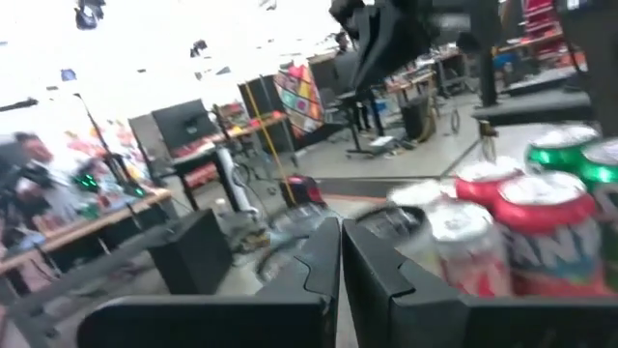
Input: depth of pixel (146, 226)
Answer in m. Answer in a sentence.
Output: Pixel (146, 226) has a depth from the camera of 2.656 metres.
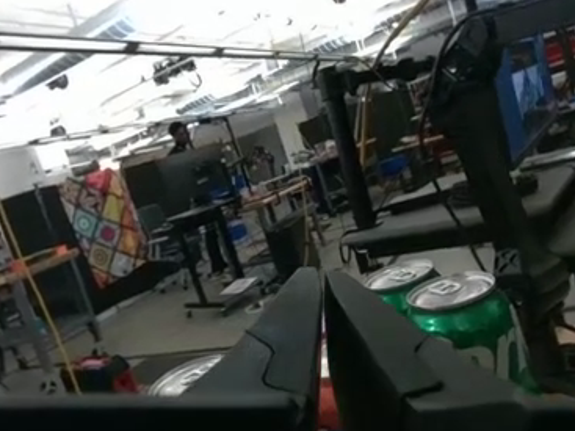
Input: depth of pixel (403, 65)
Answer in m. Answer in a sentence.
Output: Pixel (403, 65) has a depth from the camera of 1.183 metres.
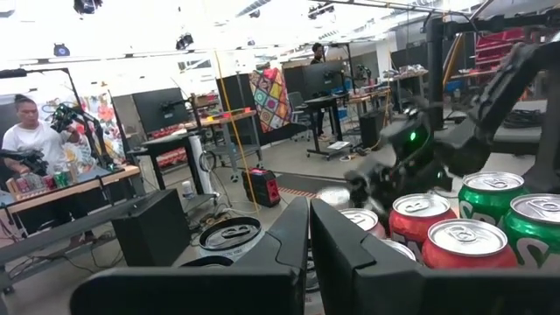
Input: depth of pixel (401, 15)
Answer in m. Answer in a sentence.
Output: Pixel (401, 15) has a depth from the camera of 5.161 metres.
